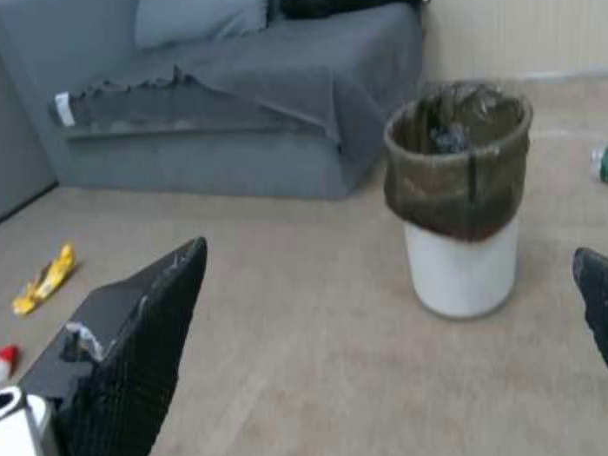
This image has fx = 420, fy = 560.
I'm trying to figure out how much farther back point (548,207) is than point (518,376). Any idea?
A) 12 inches
B) 24 inches
C) 6 inches
Answer:
A) 12 inches
please estimate depth for point (340,100)
A) 43 inches
B) 73 inches
C) 126 inches
D) 216 inches
Answer:
A) 43 inches
Say the depth of point (42,234).
A) 121 inches
B) 63 inches
Answer:
B) 63 inches
Where along the depth axis is point (384,432), counting from the camera?
A) 38 inches
B) 25 inches
Answer:
B) 25 inches
Let me know the depth of point (527,260).
A) 153 inches
B) 55 inches
C) 92 inches
D) 33 inches
Answer:
D) 33 inches
Measure point (527,260) to point (42,234), straight line.
A) 41 inches
B) 63 inches
C) 95 inches
Answer:
B) 63 inches
I need the actual distance from point (384,432) to point (548,207), not the on-screen one.
A) 105 inches
B) 220 inches
C) 24 inches
D) 50 inches
Answer:
C) 24 inches
